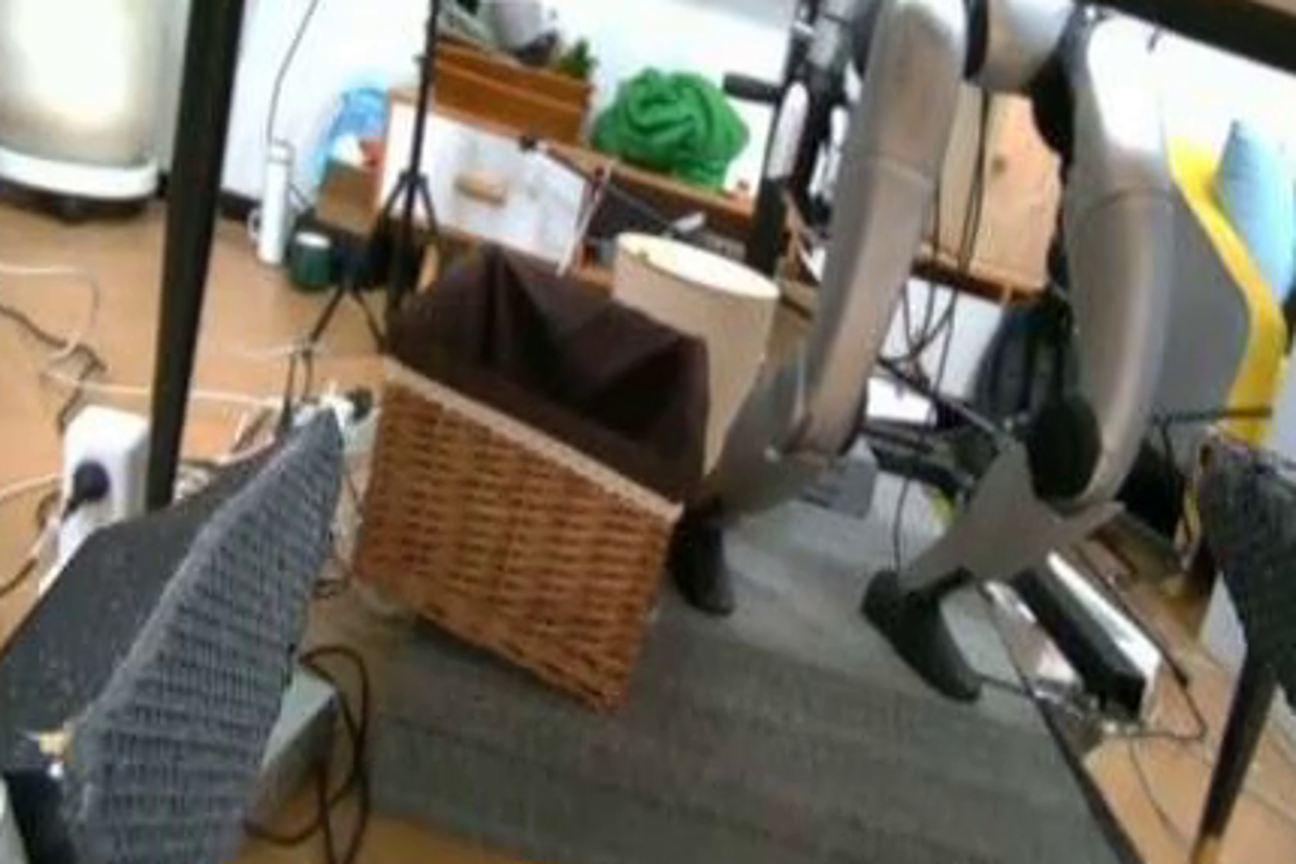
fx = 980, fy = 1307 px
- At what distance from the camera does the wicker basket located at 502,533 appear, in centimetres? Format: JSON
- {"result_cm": 94.6}
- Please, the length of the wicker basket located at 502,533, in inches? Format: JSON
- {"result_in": 11.2}
